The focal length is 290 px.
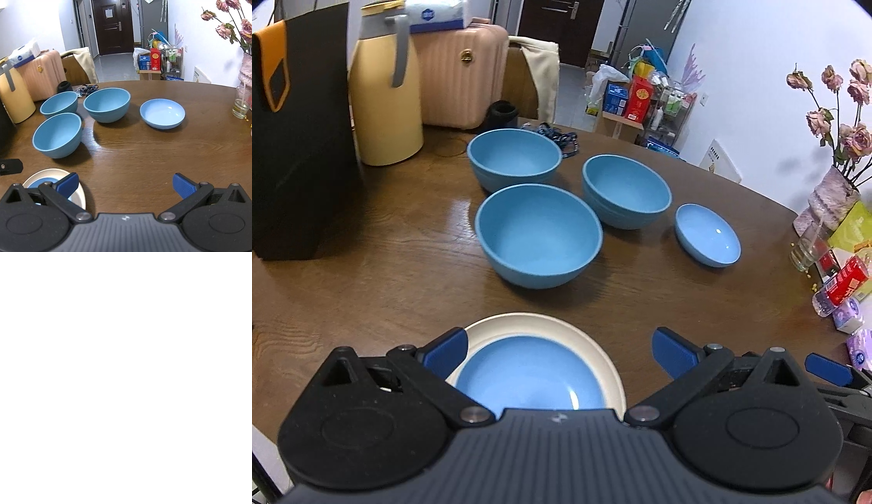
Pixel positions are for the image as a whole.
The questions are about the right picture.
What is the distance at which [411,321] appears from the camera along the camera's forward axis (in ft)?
0.969

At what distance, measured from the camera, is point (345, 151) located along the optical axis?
0.386 meters

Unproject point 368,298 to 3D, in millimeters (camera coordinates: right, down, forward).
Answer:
(-236, 50, 297)

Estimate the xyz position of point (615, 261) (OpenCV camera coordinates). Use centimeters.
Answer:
(8.2, 0.5, 41.2)

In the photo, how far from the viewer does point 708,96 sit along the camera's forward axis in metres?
1.469

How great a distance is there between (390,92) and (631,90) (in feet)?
5.761

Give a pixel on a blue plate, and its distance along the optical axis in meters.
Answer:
[531,372], 0.280 meters

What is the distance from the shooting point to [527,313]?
0.305 m

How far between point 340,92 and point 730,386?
22.07 inches

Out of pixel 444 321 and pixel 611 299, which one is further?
pixel 611 299

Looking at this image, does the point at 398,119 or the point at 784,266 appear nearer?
the point at 398,119

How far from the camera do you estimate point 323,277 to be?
295mm

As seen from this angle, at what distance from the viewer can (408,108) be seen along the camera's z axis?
0.408m

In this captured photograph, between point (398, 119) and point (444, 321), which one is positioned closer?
point (444, 321)

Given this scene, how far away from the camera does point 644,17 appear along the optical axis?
1.975 metres

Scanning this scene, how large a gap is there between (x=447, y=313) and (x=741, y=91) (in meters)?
1.640

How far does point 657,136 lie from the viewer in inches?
77.37

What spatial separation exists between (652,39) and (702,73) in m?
1.045
